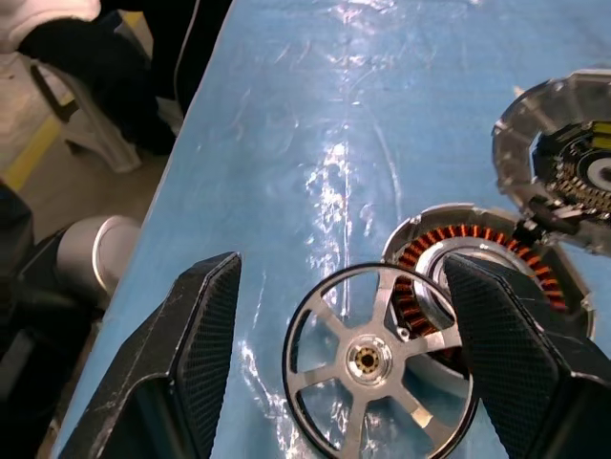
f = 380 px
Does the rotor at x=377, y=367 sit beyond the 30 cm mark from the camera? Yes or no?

no

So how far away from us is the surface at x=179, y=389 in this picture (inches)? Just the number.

2.4

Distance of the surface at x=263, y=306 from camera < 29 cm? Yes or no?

yes

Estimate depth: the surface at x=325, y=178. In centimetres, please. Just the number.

25.0

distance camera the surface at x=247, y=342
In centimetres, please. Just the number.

18.8

